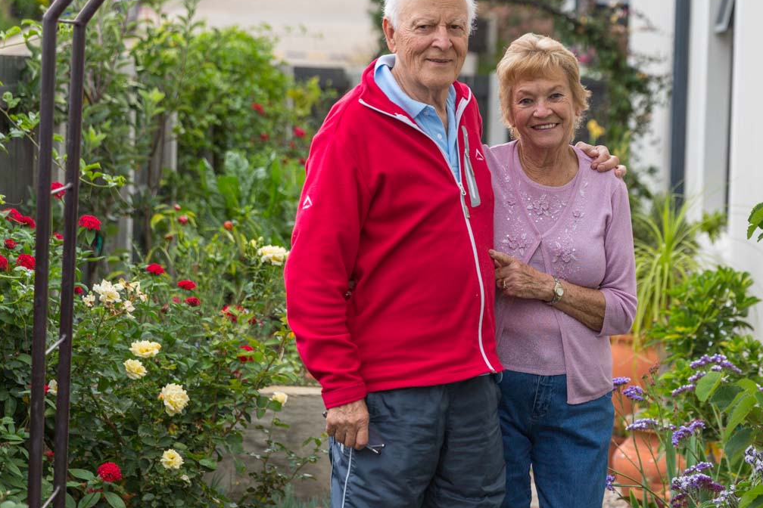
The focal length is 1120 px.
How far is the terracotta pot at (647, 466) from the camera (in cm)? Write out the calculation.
Endpoints: (610, 466), (685, 466)
True size ≈ 28.1 cm
Size in pixels = 685 - 610 = 75 px
Depth = focal length · true size / size in pixels = 1120 · 28.1 / 75 = 419.6 cm
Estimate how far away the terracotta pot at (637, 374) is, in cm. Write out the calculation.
Endpoints: (627, 334), (630, 413)
True size ≈ 34.8 cm
Size in pixels = √((630 - 627)² + (413 - 334)²) = 79 px
Depth = focal length · true size / size in pixels = 1120 · 34.8 / 79 = 493.4 cm
